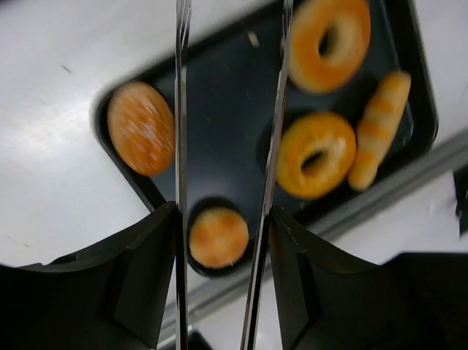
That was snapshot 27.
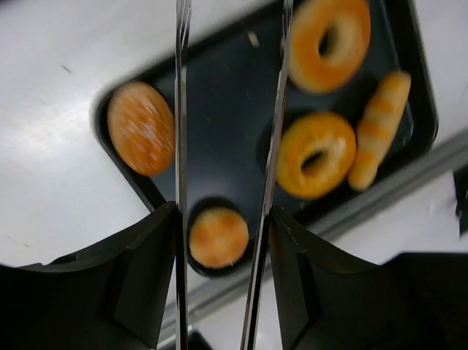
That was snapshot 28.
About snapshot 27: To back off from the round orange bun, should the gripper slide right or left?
left
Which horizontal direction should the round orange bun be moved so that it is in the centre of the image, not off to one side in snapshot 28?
left
